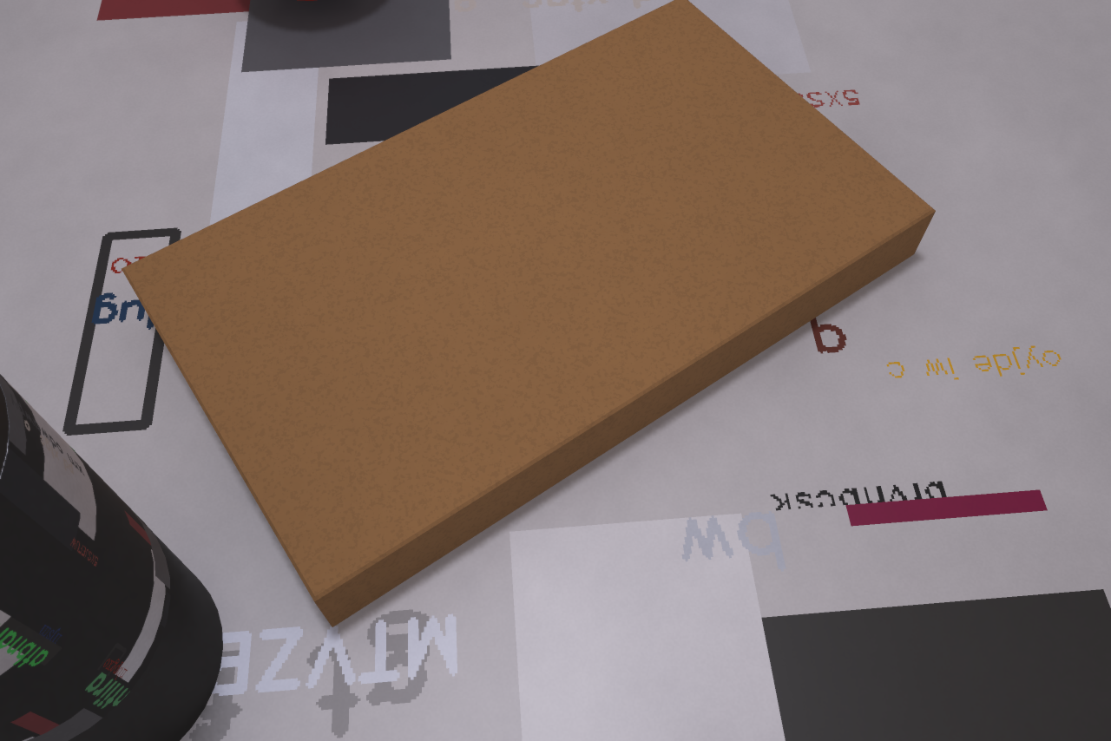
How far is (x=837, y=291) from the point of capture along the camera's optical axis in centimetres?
29.9

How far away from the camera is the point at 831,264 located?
0.29m

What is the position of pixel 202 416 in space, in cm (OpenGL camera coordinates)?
(-10.6, -1.4, -28.9)

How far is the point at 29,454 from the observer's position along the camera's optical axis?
0.533 ft

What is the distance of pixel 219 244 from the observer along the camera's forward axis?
0.963ft

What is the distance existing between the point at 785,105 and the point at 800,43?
65 mm

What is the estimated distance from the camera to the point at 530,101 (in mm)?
324

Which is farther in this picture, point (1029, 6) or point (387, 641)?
point (1029, 6)

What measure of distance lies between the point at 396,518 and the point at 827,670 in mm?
118

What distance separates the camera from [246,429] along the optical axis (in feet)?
0.85

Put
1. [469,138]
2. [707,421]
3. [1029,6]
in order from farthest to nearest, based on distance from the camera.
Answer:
[1029,6] > [469,138] > [707,421]

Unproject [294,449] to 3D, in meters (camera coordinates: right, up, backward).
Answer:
(-0.069, -0.021, -0.257)

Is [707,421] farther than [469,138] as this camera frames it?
No

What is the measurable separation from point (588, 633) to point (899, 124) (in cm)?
21.8

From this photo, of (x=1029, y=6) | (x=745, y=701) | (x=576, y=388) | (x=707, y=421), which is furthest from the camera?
(x=1029, y=6)

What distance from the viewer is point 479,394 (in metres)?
0.27

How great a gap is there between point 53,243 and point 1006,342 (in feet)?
1.02

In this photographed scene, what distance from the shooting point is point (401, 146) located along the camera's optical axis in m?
0.31

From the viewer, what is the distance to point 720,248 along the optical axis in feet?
0.95

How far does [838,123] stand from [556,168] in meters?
0.11

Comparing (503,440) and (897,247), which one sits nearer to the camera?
(503,440)

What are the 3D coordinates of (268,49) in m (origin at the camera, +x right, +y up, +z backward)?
(-0.110, 0.123, -0.372)

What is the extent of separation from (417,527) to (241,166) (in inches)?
6.51
